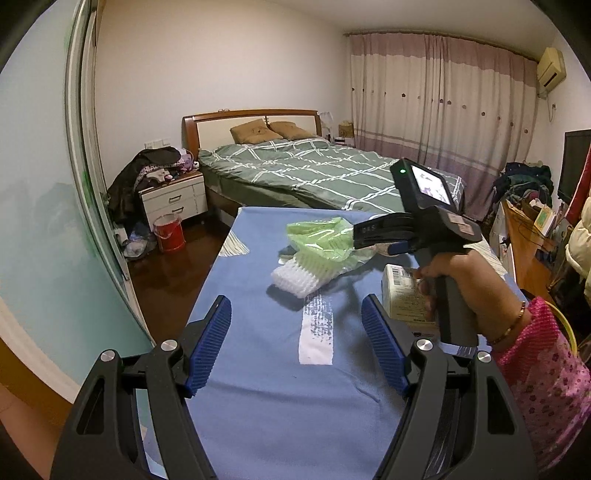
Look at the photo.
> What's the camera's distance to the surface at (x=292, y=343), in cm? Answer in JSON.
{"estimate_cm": 25.5}
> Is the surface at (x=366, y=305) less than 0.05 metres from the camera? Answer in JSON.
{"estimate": false}
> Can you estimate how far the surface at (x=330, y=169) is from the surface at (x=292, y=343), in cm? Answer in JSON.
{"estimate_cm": 155.7}
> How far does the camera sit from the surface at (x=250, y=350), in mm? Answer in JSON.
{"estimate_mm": 244}
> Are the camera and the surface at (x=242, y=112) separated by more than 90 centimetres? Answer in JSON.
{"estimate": true}
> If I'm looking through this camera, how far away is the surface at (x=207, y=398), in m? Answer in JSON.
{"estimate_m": 0.186}
